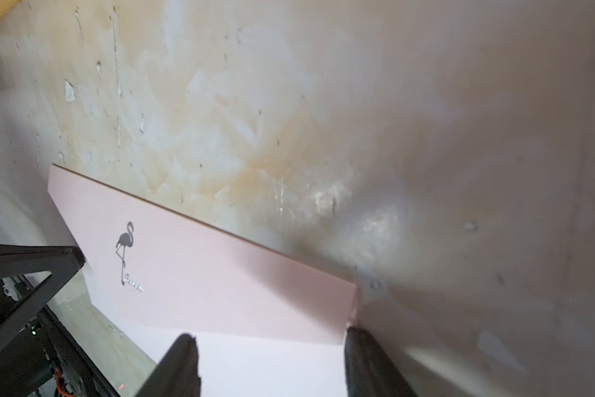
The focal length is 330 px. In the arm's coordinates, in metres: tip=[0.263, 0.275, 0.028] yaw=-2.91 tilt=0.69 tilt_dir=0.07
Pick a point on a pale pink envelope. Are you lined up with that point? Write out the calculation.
Pale pink envelope: pixel (175, 277)
Going straight down, the gripper lands at: (306, 315)
Error right in the image ≈ -0.074 m
Error up in the image ≈ -0.023 m, ignoring height (the point only appears above the landing spot because of the viewpoint)
Image right, in the arm's axes = (cos(yaw), sin(yaw)) = (cos(-2.91), sin(-2.91)) = (-0.973, -0.230)
Image up, in the arm's axes = (-sin(yaw), cos(yaw)) = (0.230, -0.973)
Move = error right × image right + error up × image up = -0.074 × (-0.973, -0.230) + (-0.023) × (0.230, -0.973) = (0.067, 0.039) m
New position = tip + move = (0.263, 0.275) + (0.067, 0.039) = (0.330, 0.314) m
Length of the move = √(0.067² + 0.039²) = 0.078 m
Lined up (within 0.02 m)? 0.078 ≥ 0.02, so no
